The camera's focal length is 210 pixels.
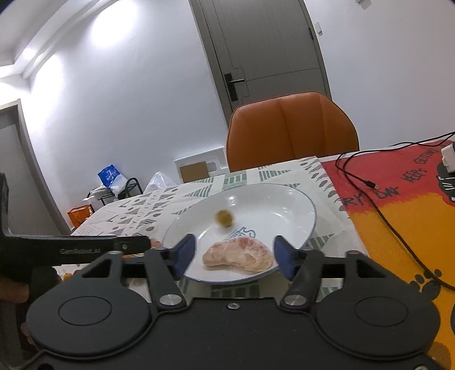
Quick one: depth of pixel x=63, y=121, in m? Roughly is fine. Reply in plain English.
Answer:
Looks like 1.7 m.
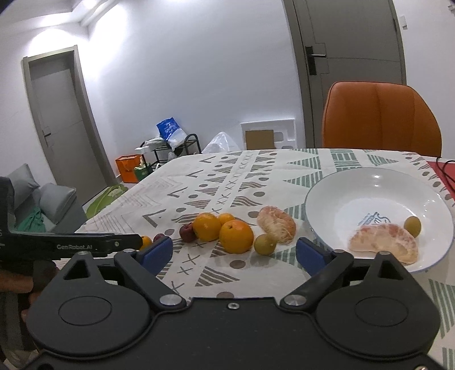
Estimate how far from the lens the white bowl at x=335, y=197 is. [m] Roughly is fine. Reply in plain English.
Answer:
About 0.3 m.
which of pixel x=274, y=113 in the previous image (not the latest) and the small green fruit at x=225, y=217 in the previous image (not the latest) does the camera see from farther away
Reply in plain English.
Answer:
It's pixel x=274, y=113 in the previous image (not the latest).
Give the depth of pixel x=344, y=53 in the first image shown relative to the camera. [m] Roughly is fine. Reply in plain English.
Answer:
About 1.0 m.
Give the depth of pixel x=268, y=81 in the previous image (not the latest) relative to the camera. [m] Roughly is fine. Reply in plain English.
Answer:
Roughly 1.5 m.
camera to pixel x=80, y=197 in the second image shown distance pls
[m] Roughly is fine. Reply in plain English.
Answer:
The depth is 2.2 m.
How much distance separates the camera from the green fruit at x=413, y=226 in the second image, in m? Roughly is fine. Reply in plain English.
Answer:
The depth is 0.2 m.
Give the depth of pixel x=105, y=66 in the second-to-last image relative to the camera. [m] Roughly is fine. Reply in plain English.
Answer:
Depth: 1.5 m.
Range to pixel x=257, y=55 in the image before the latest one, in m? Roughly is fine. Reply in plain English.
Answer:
It's roughly 1.4 m from the lens.
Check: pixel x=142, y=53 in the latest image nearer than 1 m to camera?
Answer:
No.
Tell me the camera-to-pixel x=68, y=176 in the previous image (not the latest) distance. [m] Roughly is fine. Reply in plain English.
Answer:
That's 2.0 m.
